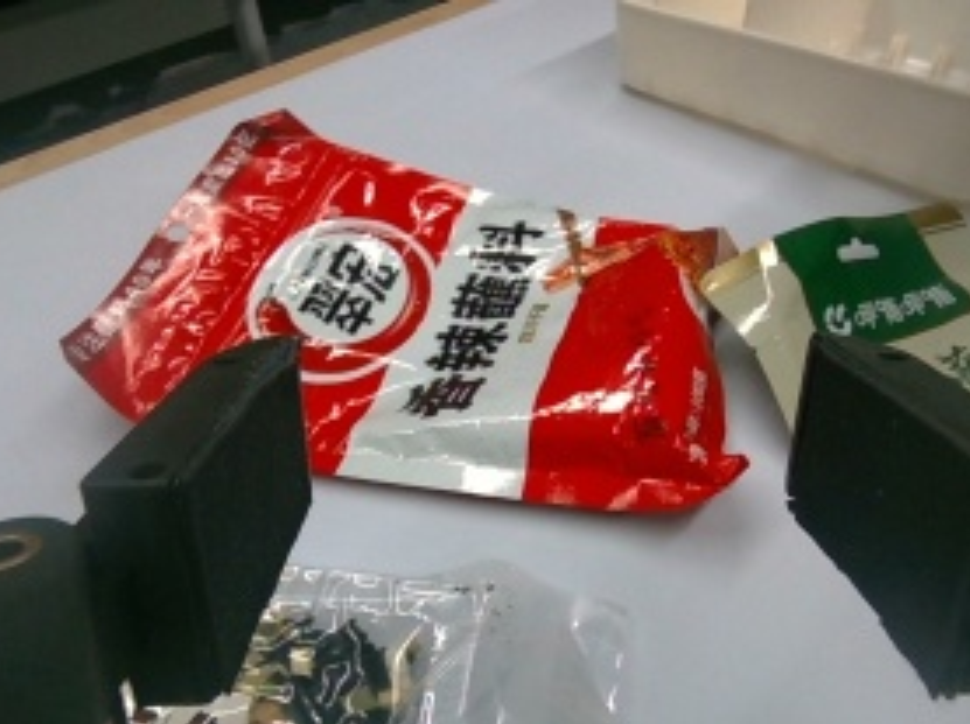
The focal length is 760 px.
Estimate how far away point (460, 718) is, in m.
0.175
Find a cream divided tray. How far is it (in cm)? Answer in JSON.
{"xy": [852, 120], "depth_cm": 33.7}
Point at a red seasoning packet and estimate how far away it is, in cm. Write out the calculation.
Position in the image: (442, 334)
Edges: (144, 249), (721, 408)
Apparent size = √((721 − 144)² + (408 − 249)²) = 599 px
Actual size ≈ 21.0 cm
Distance = focal length × actual size ÷ apparent size = 760 × 21.0 ÷ 599 = 26.6 cm
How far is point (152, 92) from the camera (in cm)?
196.0
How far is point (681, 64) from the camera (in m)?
0.385
